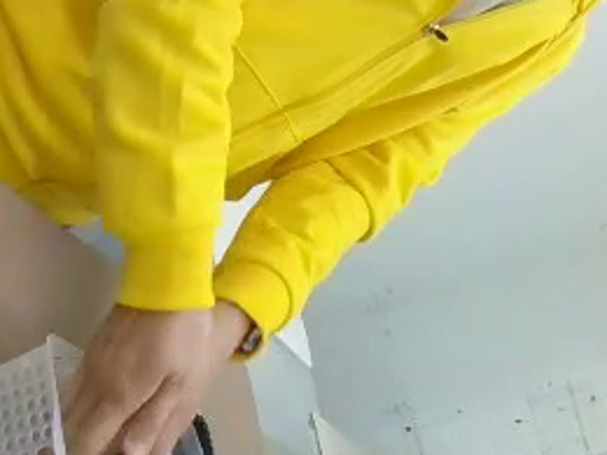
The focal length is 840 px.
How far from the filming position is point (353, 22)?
2.435ft

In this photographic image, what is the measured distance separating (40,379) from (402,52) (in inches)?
17.37

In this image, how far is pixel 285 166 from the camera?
89.9cm

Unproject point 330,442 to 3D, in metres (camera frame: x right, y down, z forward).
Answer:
(0.073, 0.572, 2.199)

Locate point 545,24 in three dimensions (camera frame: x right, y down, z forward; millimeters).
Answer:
(236, -206, 799)

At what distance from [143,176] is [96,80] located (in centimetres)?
8.3

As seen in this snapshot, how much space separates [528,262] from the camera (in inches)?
156.63

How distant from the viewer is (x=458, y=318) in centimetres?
394.9

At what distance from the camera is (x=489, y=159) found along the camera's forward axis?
3.383m

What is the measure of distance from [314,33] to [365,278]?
328.4cm

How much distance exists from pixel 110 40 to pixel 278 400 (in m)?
1.445

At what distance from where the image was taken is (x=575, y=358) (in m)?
3.696

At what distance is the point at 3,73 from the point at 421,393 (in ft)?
10.959

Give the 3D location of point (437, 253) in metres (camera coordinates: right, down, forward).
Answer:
(0.622, 0.110, 3.877)

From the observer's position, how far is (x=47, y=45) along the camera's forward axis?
714mm

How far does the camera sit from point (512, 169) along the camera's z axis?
136.08 inches

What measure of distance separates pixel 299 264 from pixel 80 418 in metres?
0.303

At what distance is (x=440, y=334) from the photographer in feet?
12.910
